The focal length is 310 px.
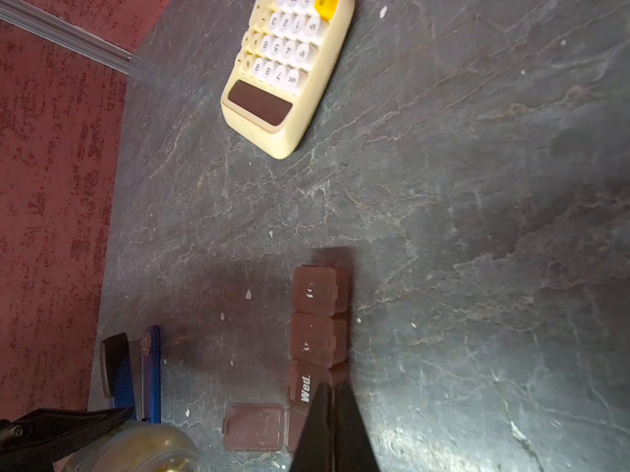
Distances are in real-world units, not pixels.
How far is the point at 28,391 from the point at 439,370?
2.521 feet

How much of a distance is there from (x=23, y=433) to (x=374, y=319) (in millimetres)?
212

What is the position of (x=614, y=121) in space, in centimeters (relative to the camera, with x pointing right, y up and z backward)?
(12.6, 4.5, -12.1)

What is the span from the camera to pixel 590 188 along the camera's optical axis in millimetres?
125

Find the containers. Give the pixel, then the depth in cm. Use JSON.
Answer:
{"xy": [319, 320], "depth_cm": 19.5}

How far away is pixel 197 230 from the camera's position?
1.237 feet

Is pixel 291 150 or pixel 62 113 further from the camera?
pixel 62 113

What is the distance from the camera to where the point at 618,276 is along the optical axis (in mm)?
117

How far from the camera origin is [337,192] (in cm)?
22.6

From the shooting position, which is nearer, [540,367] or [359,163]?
[540,367]

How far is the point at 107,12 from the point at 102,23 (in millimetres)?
41

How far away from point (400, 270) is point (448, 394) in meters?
0.066

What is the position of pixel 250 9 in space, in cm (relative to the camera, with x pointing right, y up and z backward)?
(-7.3, 24.2, -34.6)

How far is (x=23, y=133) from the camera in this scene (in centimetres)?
61.9

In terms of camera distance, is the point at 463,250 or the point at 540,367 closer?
the point at 540,367

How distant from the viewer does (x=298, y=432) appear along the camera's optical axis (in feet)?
0.658

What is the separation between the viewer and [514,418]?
13.8cm

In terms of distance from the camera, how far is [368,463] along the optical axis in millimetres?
65
